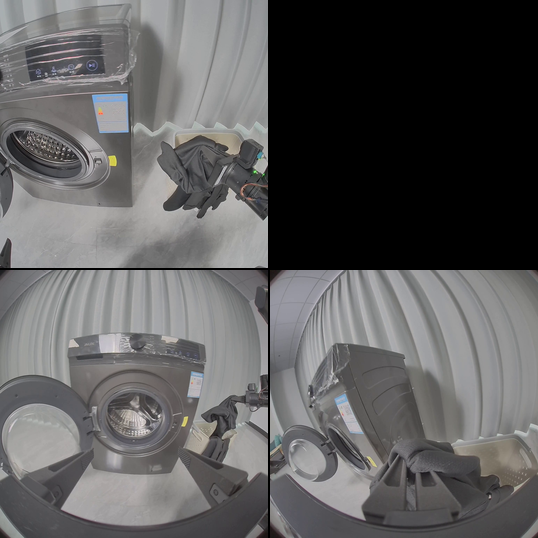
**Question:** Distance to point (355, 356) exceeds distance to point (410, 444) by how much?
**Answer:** About 129 mm.

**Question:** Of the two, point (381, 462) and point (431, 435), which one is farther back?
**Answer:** Point (431, 435).

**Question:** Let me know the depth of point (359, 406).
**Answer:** About 214 mm.

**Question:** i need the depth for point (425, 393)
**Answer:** About 700 mm.

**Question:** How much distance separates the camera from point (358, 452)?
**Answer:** About 309 mm.

